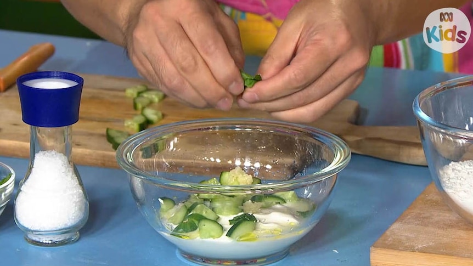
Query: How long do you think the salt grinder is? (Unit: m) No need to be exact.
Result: 0.15 m
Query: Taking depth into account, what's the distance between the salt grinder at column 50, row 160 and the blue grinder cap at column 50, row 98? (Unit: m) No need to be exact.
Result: 0.06 m
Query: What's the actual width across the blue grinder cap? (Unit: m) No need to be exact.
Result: 0.05 m
